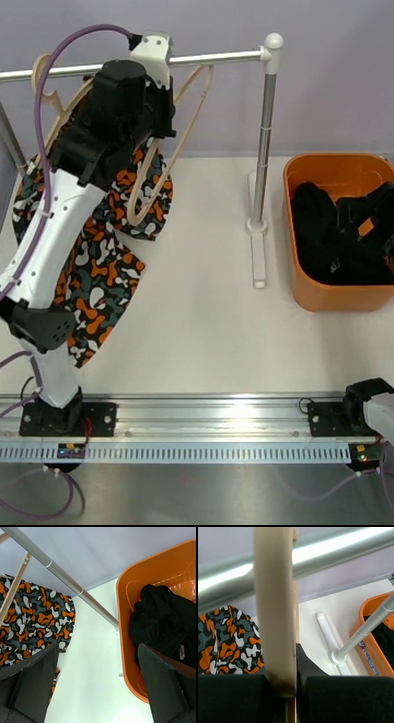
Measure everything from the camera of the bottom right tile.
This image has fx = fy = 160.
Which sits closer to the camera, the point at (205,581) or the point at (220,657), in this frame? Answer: That would be the point at (205,581).
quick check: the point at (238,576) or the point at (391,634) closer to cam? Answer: Going with the point at (238,576).
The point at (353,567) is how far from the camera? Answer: I'd estimate 64 cm.
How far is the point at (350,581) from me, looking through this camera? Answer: 72 cm.
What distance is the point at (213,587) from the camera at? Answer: 6 cm.
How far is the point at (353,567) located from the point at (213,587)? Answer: Somewhere around 67 cm.
